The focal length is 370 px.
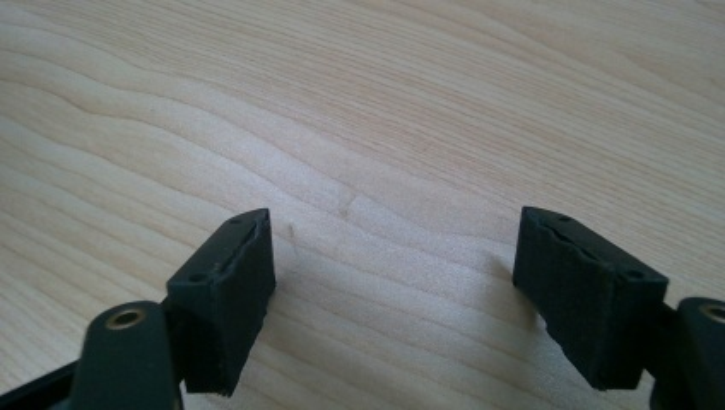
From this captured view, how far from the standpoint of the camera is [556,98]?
0.467 feet

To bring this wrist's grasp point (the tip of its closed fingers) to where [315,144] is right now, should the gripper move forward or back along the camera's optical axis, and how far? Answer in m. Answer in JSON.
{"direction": "forward", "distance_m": 0.020}

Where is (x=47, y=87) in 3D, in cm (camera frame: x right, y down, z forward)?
(-12.5, -4.7, 14.7)

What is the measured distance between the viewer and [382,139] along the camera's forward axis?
133mm

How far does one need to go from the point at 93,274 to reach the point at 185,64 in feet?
0.297

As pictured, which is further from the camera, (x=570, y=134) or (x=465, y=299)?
(x=570, y=134)

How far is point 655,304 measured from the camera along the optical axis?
6.2 cm

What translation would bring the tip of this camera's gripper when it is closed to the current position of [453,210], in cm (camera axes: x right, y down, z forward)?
(2.1, -0.5, 0.6)

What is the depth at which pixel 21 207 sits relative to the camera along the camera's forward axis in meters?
0.120

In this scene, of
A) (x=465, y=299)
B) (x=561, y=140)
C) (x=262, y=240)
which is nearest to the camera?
(x=262, y=240)

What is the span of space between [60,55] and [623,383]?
219mm

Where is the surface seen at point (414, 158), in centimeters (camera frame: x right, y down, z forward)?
(1.8, -1.6, 12.9)

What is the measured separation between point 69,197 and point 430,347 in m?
0.124

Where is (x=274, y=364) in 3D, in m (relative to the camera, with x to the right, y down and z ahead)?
(-0.023, 0.042, 0.097)

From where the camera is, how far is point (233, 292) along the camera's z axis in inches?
2.60

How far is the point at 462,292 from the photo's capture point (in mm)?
106

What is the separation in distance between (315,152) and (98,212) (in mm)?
73

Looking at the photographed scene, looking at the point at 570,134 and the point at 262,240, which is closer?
the point at 262,240

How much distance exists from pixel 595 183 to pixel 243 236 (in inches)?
4.47

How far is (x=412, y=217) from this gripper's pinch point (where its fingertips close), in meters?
0.009

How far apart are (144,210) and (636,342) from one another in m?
0.132

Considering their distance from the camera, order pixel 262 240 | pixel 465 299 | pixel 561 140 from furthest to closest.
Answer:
pixel 561 140, pixel 465 299, pixel 262 240

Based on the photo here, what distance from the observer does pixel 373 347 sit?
0.099 metres

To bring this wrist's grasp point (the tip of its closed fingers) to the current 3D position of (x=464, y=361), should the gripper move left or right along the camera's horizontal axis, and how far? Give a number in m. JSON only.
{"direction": "right", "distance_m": 0.018}

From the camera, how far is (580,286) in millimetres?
70

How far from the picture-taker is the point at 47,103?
5.62 inches

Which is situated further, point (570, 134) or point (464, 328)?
point (570, 134)
